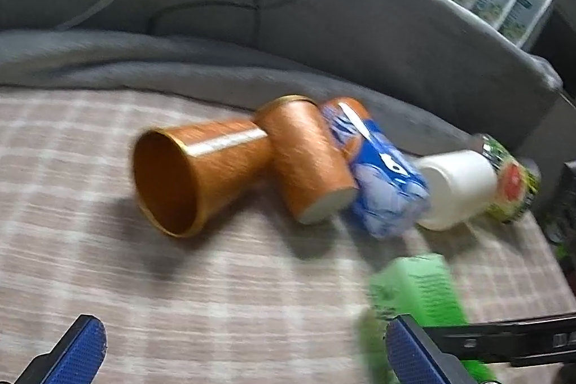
Q1. Is the orange cup near (213, 176) too wide to fit between gripper fingers that open to 2.6 cm?
a) No
b) Yes
A1. b

Q2. To get to the orange cup near (213, 176) in this view, which way must the white cup near (461, 181) slide, left or right?
a) right
b) left
A2. b

